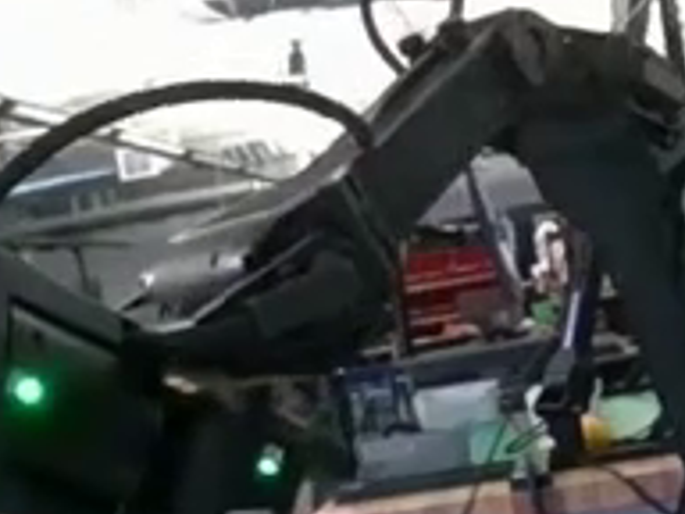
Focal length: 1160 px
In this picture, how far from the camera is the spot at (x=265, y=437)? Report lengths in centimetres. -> The depth is 36.6 cm.
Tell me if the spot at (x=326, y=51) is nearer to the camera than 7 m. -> Yes
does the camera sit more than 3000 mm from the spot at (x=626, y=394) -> No
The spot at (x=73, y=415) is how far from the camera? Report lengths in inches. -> Depth: 12.9 in.
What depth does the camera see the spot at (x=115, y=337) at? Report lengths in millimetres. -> I'd estimate 352 mm.
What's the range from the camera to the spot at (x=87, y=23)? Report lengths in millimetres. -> Around 5184 mm.
